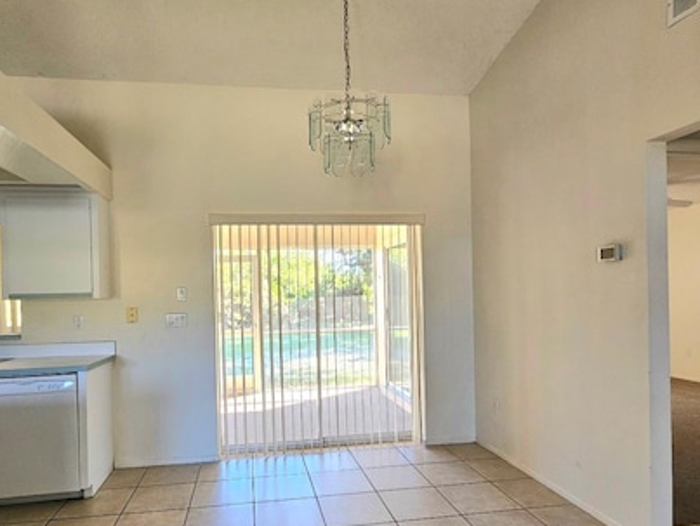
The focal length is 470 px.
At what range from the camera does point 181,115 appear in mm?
3845

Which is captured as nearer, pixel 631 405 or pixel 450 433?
pixel 631 405

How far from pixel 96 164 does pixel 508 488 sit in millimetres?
3787

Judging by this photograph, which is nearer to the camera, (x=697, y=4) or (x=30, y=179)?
(x=697, y=4)

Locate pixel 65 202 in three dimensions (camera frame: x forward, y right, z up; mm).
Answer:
(3355, -2155, 452)

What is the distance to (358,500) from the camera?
3080mm

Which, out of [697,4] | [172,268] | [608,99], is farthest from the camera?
[172,268]

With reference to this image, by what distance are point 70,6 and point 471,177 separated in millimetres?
3371

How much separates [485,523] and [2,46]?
4.56 metres

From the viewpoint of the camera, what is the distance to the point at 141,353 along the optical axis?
3.68m

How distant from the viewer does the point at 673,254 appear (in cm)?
786

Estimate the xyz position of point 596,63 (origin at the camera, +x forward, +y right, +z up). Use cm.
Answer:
(295, 143, 116)

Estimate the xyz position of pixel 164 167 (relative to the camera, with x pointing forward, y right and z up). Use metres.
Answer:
(3.80, -1.56, 0.79)

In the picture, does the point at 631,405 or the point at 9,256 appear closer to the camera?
the point at 631,405

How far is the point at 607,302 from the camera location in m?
2.85

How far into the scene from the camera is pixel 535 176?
350 centimetres

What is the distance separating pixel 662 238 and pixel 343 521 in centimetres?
240

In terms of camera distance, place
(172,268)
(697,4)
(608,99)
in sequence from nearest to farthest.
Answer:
(697,4)
(608,99)
(172,268)

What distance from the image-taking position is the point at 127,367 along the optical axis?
3.65m

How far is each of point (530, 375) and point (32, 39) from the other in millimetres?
4351

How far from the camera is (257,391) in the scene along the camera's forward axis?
3906 mm

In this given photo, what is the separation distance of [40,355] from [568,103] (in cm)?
424

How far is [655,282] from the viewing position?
2578 millimetres
